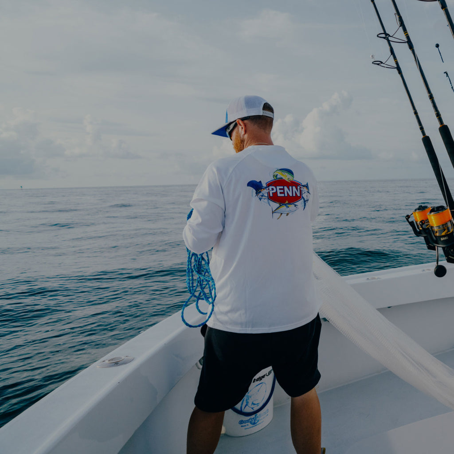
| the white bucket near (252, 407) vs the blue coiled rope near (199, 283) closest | blue coiled rope |
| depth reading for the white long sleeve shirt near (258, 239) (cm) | 159 |
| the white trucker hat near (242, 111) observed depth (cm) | 174 |
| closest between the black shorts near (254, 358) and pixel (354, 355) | black shorts near (254, 358) |
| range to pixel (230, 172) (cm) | 158 |
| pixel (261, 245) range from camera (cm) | 159 |
